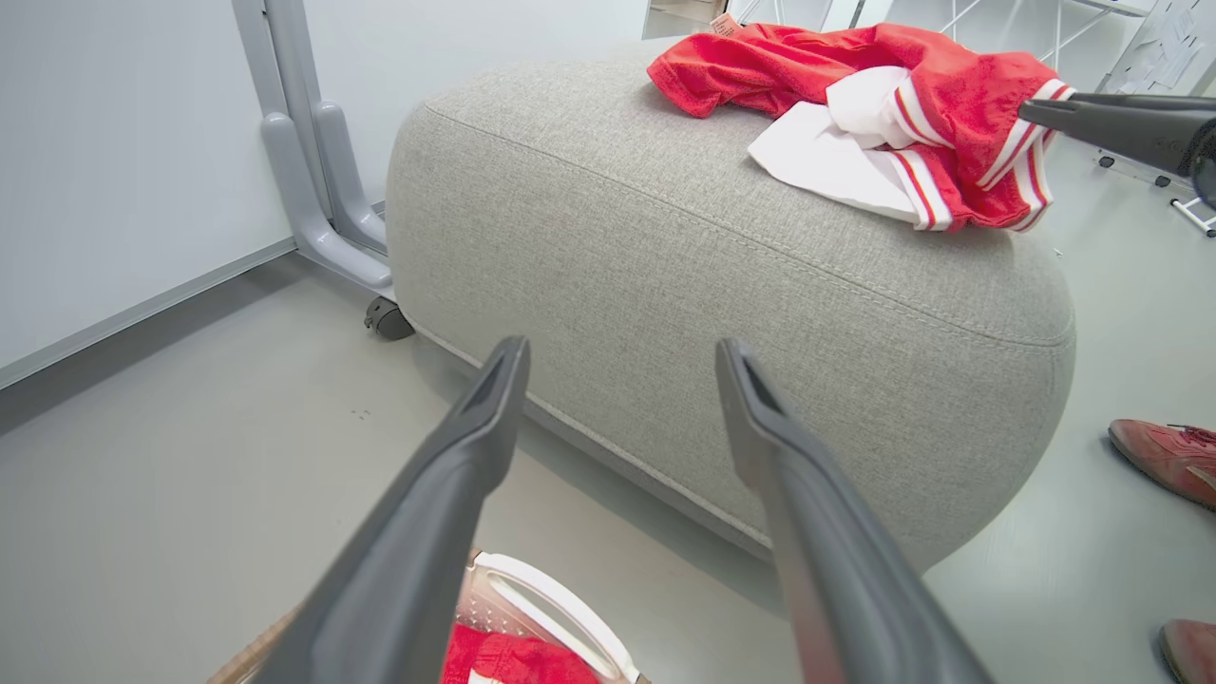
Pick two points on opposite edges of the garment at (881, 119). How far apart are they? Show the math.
True span ≈ 25.1 cm
Endpoints: (649, 66), (1042, 157)
Apparent span = √((1042 - 649)² + (157 - 66)²) = 403 px
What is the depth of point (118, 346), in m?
0.521
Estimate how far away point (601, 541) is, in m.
0.451
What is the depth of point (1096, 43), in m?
2.463
